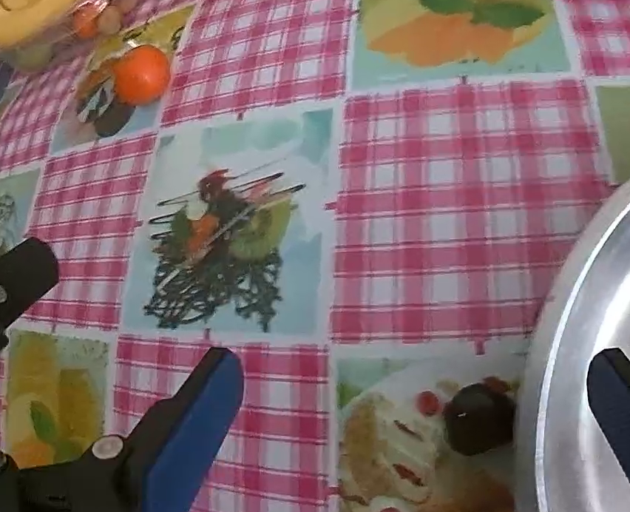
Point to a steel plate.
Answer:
[570,311]

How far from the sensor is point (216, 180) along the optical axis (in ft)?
0.762

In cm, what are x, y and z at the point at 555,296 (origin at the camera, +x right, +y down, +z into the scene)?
(7.5, 1.4, 12.8)

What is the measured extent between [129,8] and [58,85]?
0.091m

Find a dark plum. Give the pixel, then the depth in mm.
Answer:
(478, 417), 138 mm

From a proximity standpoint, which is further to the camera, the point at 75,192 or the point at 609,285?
the point at 75,192

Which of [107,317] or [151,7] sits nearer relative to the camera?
[107,317]

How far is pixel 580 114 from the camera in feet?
0.565

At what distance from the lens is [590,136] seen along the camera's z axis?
168 mm

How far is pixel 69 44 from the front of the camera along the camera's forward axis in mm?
350

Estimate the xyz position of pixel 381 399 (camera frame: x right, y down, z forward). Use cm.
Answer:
(2.4, 5.6, 16.9)

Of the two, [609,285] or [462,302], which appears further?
[462,302]

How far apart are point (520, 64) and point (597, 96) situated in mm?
42

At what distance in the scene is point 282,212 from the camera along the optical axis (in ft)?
0.691

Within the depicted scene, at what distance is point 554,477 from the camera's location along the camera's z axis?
0.121 meters

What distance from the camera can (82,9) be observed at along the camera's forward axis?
0.295m

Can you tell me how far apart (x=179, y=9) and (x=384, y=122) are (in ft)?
0.707

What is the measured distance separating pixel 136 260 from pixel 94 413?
0.088 metres

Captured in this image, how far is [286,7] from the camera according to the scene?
10.12 inches
